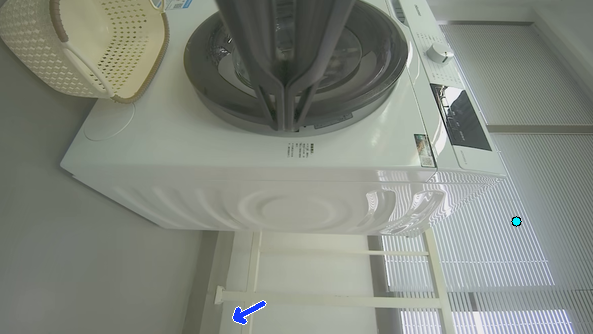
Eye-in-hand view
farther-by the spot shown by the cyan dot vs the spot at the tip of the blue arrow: 200 mm.
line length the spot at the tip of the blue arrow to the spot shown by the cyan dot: 1469 mm.
